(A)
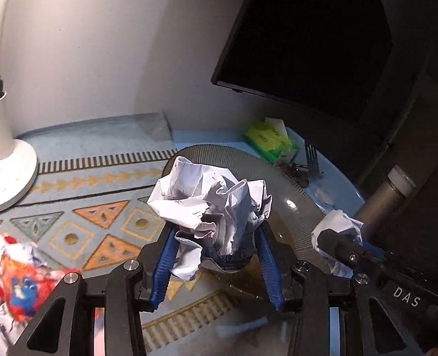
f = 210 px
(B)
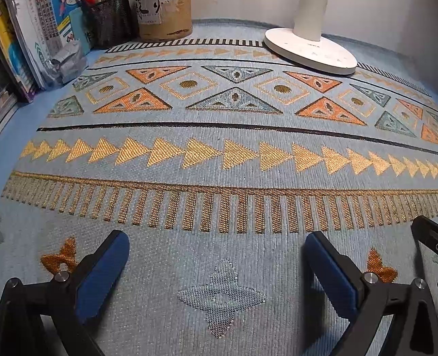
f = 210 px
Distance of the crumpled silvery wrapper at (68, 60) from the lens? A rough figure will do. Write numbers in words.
Twenty centimetres
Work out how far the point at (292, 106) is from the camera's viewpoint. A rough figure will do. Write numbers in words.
Nineteen centimetres
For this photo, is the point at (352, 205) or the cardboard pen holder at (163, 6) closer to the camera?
The point at (352, 205)
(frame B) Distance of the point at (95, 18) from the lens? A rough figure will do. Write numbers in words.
Twenty-four centimetres
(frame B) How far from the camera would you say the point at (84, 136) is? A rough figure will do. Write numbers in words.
Sixteen centimetres
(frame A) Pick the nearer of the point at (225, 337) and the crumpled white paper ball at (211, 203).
The crumpled white paper ball at (211, 203)
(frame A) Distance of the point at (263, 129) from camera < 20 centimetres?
No
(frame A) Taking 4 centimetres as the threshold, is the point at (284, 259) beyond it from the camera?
Yes
